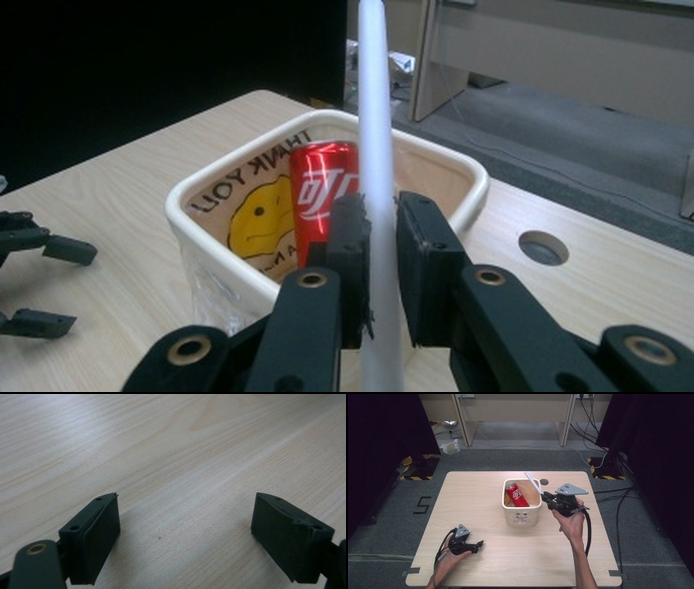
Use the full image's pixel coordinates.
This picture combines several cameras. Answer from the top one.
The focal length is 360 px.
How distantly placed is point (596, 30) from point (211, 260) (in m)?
1.474

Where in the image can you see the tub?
(190, 219)

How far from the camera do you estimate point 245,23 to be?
1.160 metres

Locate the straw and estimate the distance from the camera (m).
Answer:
(372, 98), 0.131 m

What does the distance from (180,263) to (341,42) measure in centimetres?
139.7

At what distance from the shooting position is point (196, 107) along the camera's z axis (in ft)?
3.766

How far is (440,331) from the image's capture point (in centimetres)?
7.9

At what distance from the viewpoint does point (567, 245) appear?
37.5 cm

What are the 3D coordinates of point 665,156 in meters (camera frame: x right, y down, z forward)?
(1.439, -0.180, 1.593)

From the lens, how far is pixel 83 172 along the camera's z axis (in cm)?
47.3

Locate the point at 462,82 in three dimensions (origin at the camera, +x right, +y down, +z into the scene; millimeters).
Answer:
(653, -640, 1999)

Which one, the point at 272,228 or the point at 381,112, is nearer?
the point at 381,112

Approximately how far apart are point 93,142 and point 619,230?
1.095 m

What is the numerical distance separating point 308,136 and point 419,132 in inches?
59.47

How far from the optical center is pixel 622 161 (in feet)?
5.138

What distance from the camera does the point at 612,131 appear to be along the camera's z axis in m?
1.752

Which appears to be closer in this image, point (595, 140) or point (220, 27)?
point (220, 27)

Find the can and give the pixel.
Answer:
(323, 191)

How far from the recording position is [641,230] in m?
1.254

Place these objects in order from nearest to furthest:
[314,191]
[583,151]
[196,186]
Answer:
[196,186] → [314,191] → [583,151]
